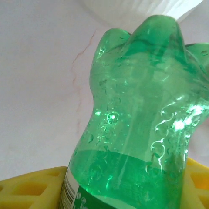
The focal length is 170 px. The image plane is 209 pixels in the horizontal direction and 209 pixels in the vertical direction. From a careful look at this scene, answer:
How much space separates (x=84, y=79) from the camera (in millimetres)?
235

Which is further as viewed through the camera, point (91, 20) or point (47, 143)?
point (91, 20)

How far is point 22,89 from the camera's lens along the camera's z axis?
22.0cm

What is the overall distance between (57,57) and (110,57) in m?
0.184

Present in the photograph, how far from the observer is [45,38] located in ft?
0.778

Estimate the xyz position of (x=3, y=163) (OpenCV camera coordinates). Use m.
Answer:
(-0.118, 0.068, 0.202)

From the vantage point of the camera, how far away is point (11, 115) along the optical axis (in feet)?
0.697

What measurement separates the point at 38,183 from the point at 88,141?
0.029 meters

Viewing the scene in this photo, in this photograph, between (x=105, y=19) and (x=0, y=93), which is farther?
(x=105, y=19)

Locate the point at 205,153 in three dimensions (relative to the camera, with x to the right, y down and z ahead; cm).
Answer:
(13.0, 6.3, 21.5)

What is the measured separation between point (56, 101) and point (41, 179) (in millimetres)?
160

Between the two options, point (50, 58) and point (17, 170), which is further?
point (50, 58)

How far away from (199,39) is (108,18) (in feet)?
0.507

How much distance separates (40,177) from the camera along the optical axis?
7.2 centimetres

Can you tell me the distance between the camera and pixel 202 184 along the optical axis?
0.064 m

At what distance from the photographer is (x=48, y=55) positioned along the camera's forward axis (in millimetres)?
233

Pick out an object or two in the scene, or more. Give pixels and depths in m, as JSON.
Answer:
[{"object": "green plastic bottle", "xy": [144, 108], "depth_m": 0.055}]

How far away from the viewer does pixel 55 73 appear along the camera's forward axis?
0.756ft
